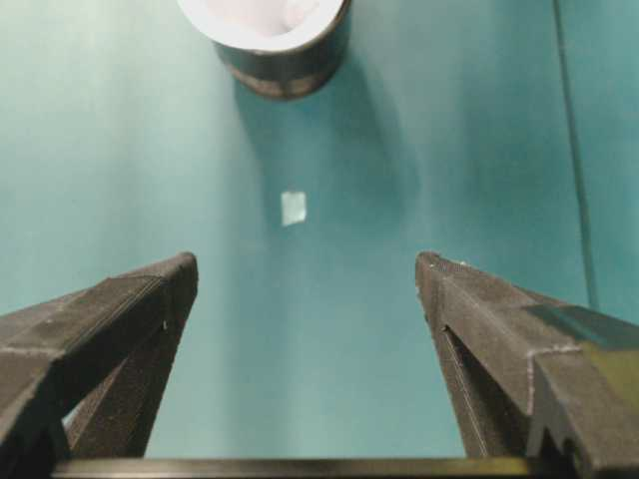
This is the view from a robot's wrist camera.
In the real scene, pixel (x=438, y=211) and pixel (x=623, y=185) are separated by 10.1 cm, point to point.
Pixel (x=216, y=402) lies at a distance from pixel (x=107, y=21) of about 21.9 cm.
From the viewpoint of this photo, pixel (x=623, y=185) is 33.2 cm away.
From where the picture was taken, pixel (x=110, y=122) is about 33.8 cm away.
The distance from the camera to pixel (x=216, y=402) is 31.7 cm.
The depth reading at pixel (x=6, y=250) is 32.8 cm.
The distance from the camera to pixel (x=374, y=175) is 33.3 cm.
